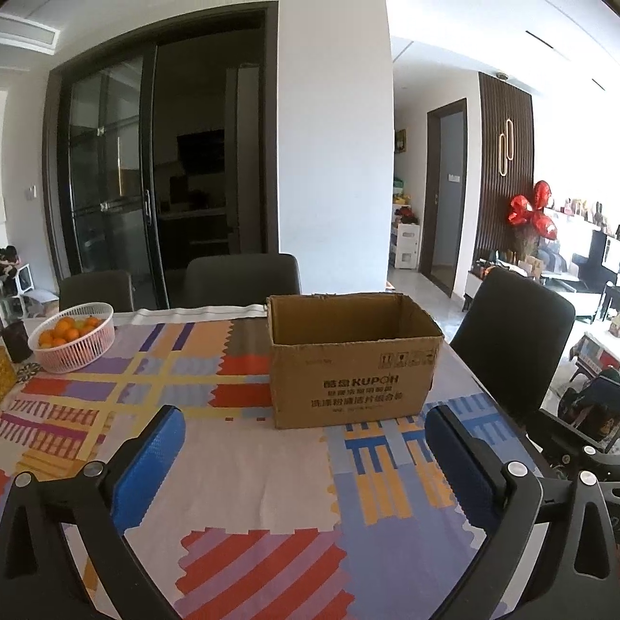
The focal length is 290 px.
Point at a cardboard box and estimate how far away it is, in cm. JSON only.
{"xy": [349, 358], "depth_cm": 35.6}
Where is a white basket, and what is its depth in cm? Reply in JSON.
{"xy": [65, 358], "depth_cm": 48.9}
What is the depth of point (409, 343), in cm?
35.4
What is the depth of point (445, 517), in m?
0.27
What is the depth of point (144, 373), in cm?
52.6
